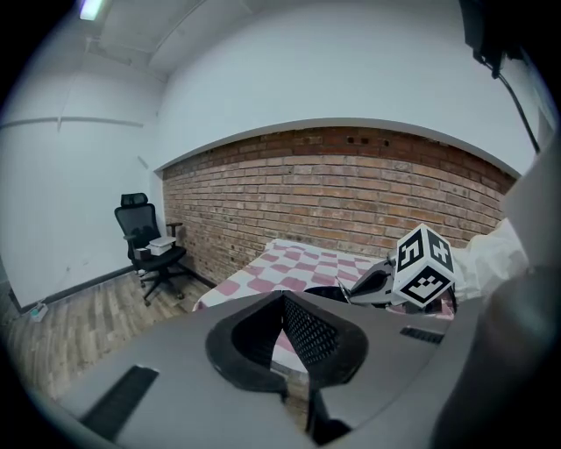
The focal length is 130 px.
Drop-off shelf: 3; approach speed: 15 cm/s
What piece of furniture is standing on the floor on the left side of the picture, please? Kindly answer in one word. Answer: Chair
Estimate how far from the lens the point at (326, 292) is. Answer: From the viewpoint of this photo, the point at (326, 292) is 35.3 cm away.
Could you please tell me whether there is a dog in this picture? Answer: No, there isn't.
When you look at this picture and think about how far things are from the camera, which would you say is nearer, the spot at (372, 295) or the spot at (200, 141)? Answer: In the comparison between the spot at (372, 295) and the spot at (200, 141), the closer to the camera is the spot at (372, 295).
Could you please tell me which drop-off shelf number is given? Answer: Shelf 3
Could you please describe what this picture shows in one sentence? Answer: A wide-angle view past a grey gripper shows a room with a checkered cloth on a table, a cube with black-and-white markers, a brick wall section and a black office chair on a wood-look floor.
